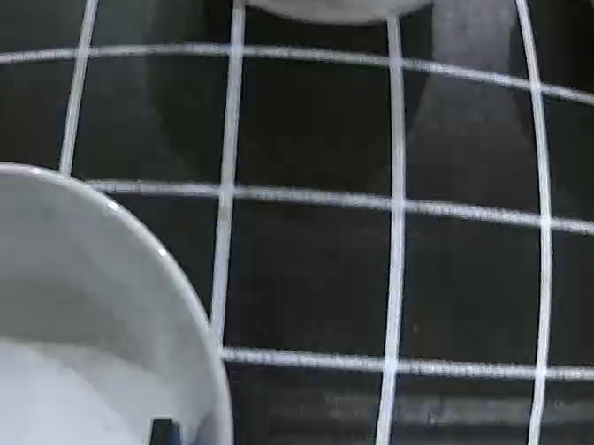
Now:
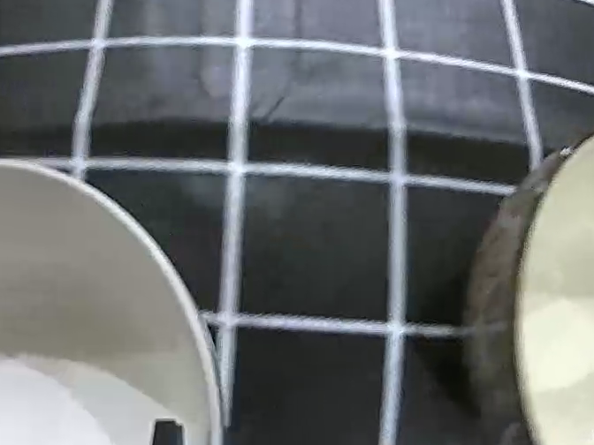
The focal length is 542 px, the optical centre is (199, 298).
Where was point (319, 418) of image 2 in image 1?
[215, 151]
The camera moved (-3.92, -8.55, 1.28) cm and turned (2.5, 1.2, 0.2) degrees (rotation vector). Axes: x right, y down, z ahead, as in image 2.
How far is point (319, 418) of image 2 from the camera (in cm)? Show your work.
Same point in image 1: (215, 151)
Lens distortion: small
Corrected for the turn = (215, 151) rotated by (-2.5, -1.2, -0.2) degrees = (203, 176)
Parallax in y = 176 − 418 = -242 px
Pixels from centre = 176 − 298 = -122 px
Depth = (focal length × move down − pixels from centre × move ahead) / parallax = (542 × (-8.55) − (-122) × 1.28) / (-242) = (-4634.1 − (-156.16)) / (-242) = -4477.94 / (-242) = 18.5 cm
